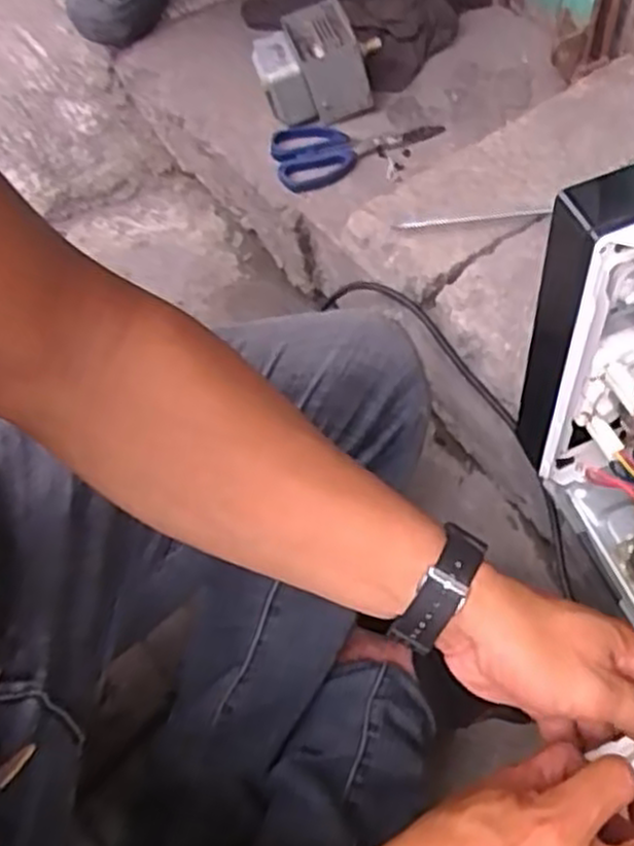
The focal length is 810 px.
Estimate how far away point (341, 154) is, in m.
0.818
